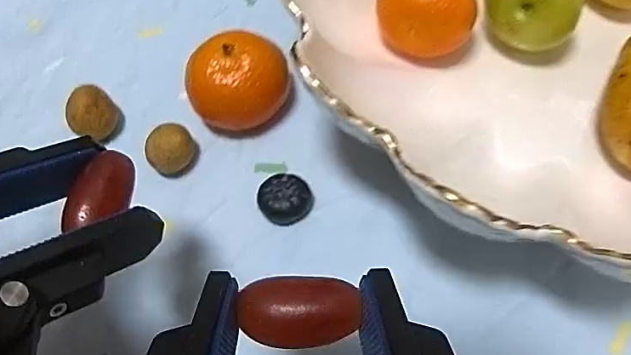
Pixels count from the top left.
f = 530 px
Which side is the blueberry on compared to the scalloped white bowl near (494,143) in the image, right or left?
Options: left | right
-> left
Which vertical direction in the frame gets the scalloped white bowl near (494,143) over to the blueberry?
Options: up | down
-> down
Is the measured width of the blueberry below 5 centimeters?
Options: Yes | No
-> Yes
